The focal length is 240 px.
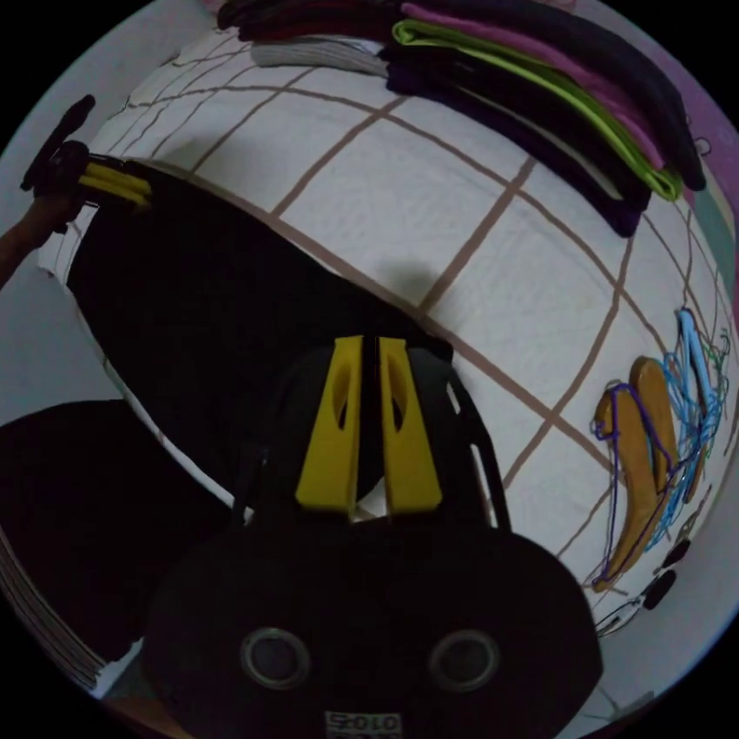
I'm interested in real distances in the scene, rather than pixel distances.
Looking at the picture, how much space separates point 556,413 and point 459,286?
0.825 ft

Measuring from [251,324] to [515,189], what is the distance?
47.1 cm

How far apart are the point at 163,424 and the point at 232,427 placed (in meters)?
0.155

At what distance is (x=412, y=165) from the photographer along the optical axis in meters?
0.299

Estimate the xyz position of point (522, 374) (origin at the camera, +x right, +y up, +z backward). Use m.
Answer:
(0.223, -0.007, -0.310)

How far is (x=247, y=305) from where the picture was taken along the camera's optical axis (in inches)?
12.21

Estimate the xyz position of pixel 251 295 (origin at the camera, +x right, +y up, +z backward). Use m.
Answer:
(-0.167, 0.104, -0.309)

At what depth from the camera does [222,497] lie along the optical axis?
1.259ft

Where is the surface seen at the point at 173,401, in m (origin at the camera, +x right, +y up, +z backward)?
(-0.331, -0.053, -0.327)

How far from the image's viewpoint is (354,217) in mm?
312

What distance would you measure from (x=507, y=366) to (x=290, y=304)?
0.314m

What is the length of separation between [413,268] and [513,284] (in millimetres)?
150

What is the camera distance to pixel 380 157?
301 mm

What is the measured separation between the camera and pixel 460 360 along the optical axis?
1.032ft

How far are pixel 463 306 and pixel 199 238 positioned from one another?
0.431m

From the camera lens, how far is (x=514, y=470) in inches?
12.55

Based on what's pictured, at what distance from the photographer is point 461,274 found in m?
0.307

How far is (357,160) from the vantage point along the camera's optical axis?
304mm
